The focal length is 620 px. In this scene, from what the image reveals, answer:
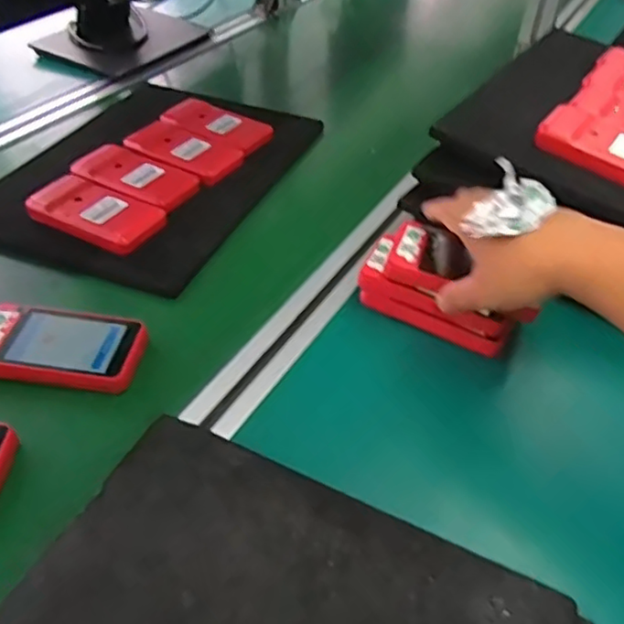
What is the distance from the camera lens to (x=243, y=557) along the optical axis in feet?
1.053

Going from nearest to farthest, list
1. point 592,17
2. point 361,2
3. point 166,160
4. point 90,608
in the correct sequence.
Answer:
point 90,608, point 166,160, point 592,17, point 361,2

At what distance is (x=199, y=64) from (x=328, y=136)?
0.492 m

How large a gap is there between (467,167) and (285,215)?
8.39 inches

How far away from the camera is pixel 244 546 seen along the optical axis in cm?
32.5

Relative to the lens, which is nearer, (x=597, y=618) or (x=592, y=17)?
(x=597, y=618)

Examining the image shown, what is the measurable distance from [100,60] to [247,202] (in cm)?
42.0

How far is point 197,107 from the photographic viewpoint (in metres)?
0.729

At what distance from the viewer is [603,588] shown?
15.11 inches

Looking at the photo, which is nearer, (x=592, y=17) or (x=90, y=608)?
(x=90, y=608)

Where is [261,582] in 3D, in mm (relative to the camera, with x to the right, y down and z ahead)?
(-25, 136, 312)

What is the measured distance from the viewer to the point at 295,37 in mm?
1447

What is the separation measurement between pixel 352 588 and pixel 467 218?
0.242 m

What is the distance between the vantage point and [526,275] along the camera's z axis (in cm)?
38.0

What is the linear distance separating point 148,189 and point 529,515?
0.439 metres

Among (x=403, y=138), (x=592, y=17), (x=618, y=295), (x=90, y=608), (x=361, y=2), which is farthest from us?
(x=403, y=138)

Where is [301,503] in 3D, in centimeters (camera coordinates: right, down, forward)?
(-0.6, 10.6, 34.4)

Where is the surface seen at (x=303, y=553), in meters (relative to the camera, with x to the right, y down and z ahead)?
(-0.005, 0.126, 0.324)

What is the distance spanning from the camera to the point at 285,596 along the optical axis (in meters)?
0.306

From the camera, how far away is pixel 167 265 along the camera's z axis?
535mm

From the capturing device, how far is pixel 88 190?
598 mm

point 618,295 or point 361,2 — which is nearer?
point 618,295

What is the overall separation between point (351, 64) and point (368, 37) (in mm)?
73
